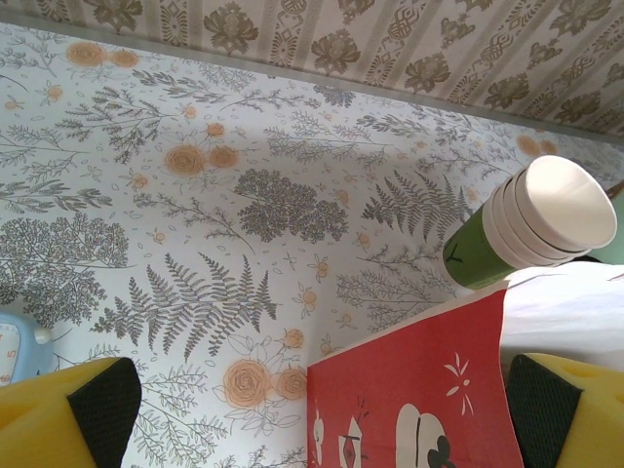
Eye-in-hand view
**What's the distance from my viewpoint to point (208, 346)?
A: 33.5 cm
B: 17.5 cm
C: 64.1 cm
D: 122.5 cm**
A

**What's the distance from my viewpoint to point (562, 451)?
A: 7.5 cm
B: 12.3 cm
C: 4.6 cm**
A

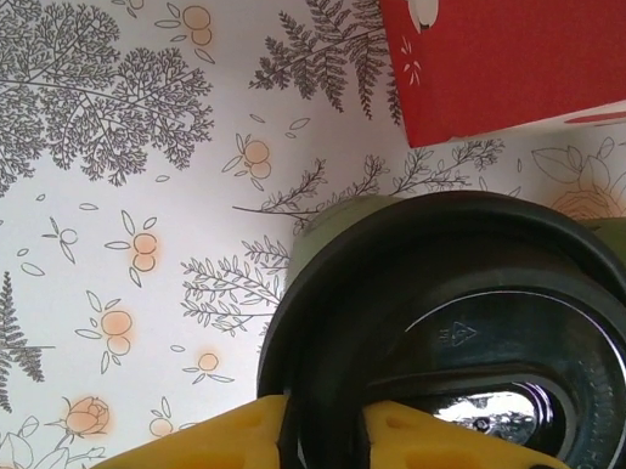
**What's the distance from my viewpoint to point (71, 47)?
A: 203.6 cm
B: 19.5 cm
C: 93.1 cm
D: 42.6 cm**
B

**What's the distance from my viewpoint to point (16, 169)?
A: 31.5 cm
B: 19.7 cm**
B

